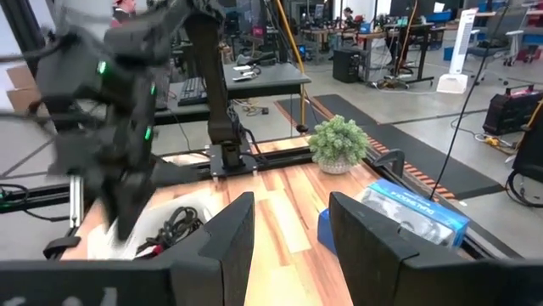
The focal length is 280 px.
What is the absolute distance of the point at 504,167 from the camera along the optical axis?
2.349 m

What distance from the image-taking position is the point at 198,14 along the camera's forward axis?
0.516 m

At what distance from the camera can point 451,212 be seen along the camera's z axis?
48.1cm

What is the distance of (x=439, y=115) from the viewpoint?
3.520 m

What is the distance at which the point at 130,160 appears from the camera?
12.69 inches

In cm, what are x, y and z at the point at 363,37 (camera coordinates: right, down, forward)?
(168.6, -210.6, 491.2)

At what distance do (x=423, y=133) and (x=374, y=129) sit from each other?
0.518m

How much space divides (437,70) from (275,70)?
16.747 feet

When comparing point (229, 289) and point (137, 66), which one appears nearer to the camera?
point (229, 289)

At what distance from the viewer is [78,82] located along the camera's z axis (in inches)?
10.46

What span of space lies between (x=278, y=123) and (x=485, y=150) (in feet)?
7.291

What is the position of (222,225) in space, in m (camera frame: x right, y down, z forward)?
(-0.013, 0.019, 0.076)

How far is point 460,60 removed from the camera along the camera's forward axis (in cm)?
426.6

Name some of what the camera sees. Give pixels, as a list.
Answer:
- bin (101,242)

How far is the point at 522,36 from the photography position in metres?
4.775

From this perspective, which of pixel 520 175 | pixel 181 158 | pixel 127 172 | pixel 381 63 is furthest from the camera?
pixel 381 63

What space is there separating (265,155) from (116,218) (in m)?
0.543
